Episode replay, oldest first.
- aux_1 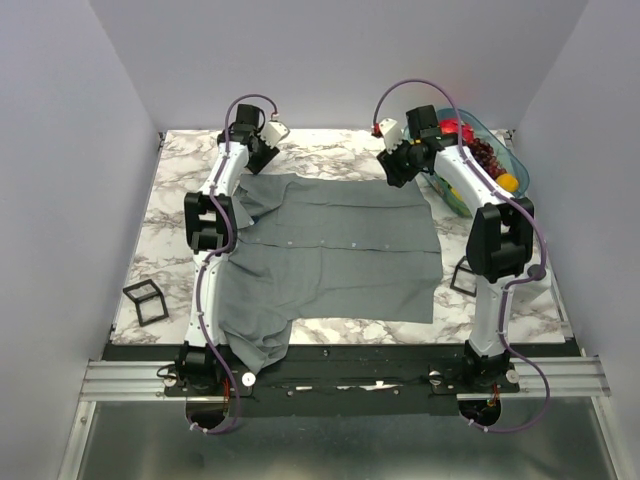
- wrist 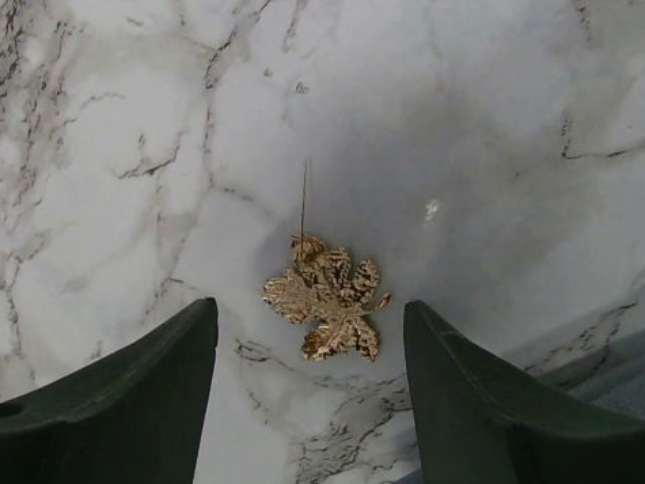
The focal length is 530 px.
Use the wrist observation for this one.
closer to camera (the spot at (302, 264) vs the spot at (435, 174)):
the spot at (435, 174)
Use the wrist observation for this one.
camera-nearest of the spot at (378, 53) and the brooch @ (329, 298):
the spot at (378, 53)
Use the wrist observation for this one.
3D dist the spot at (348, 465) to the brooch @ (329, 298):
64 millimeters
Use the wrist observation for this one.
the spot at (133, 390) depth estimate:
86 millimeters
